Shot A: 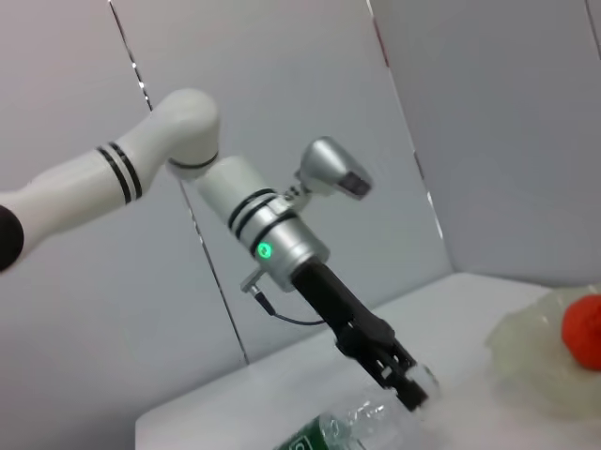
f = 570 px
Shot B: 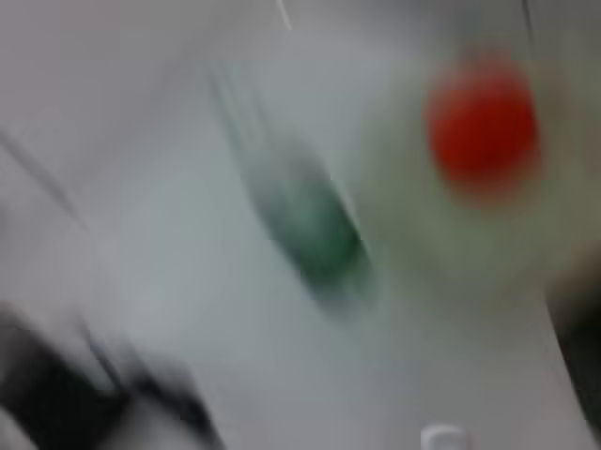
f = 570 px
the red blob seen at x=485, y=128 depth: 44 centimeters
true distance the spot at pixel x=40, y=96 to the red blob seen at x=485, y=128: 54 centimeters
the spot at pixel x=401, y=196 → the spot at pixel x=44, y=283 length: 42 centimeters
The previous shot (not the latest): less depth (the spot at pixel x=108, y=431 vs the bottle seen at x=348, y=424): the bottle seen at x=348, y=424
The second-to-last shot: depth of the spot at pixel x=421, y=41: 87 centimeters
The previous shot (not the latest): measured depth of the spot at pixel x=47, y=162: 83 centimeters
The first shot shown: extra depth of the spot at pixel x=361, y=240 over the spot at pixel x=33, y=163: 16 centimeters
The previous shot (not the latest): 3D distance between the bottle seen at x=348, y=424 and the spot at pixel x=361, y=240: 50 centimeters
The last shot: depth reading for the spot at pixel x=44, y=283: 64 centimeters
